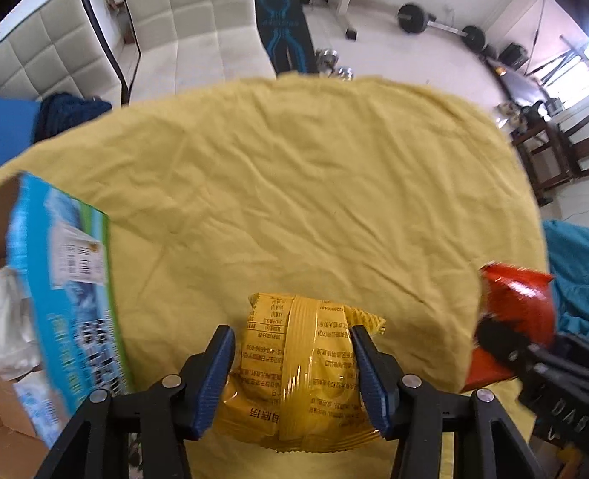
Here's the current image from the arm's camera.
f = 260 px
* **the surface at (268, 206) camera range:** 21.6cm
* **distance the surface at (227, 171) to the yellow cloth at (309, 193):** 7.4cm
